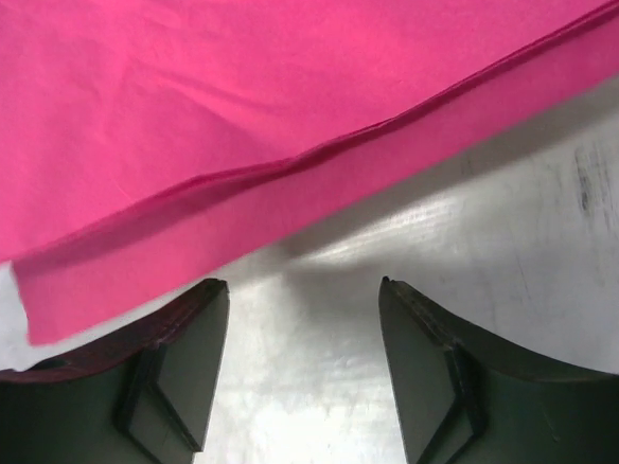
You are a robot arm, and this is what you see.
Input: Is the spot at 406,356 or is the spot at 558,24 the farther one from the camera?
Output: the spot at 406,356
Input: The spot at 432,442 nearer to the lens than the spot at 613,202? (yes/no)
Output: yes
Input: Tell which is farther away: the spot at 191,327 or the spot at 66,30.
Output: the spot at 66,30
